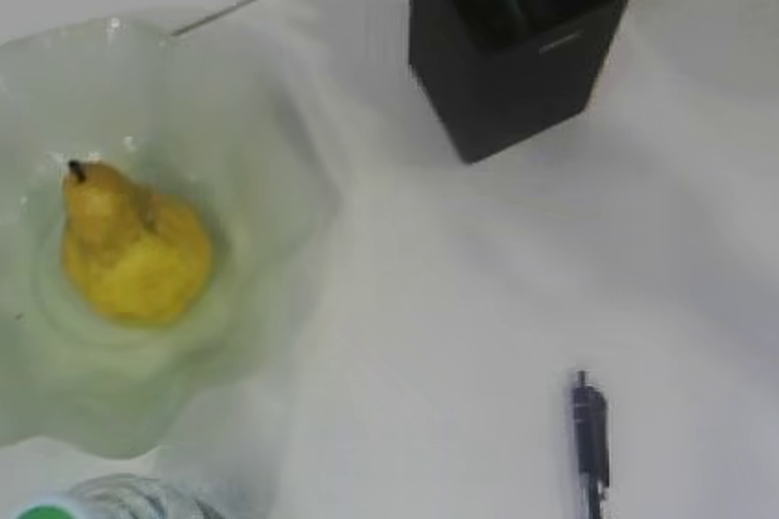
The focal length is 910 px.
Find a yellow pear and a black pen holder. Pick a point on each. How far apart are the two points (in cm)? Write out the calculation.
Yellow pear: pixel (139, 252), depth ~ 41.7 cm
Black pen holder: pixel (495, 85), depth ~ 41.5 cm
Difference across the image ~ 17.9 cm
Depth difference = 41.7 - 41.5 = 0.2 cm
Straight-line distance = sqrt(difference across the image**2 + depth difference**2) = sqrt(17.9**2 + 0.2**2) = 17.9 cm
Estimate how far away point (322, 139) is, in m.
0.498
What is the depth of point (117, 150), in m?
0.493
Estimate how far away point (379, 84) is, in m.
0.504
